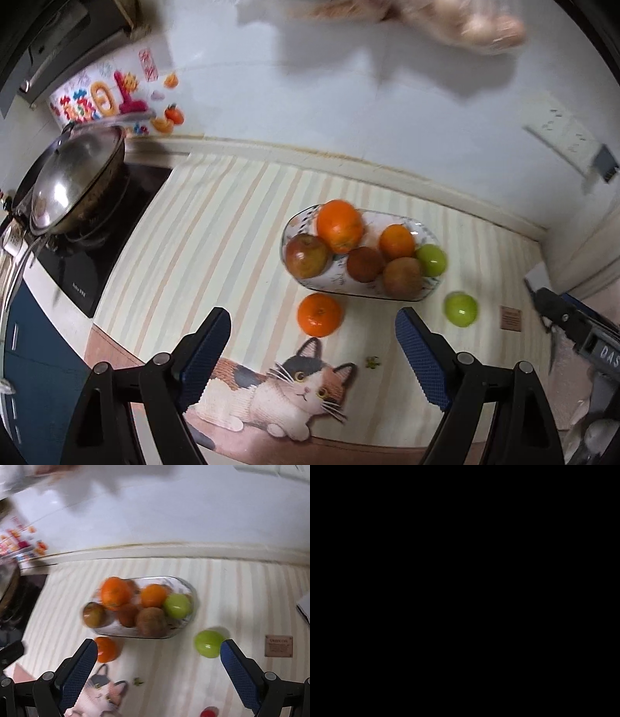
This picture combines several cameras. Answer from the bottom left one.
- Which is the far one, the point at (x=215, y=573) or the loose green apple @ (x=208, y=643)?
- The point at (x=215, y=573), I'd say.
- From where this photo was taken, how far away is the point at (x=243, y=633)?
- I'd say 32.0 cm.
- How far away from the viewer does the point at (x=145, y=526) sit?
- Depth: 42.3 cm.
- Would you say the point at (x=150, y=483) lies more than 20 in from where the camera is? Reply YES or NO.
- NO
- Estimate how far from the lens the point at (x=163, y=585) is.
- It's roughly 42.3 cm from the lens.
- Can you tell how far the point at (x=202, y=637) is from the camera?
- 30.4 cm from the camera.
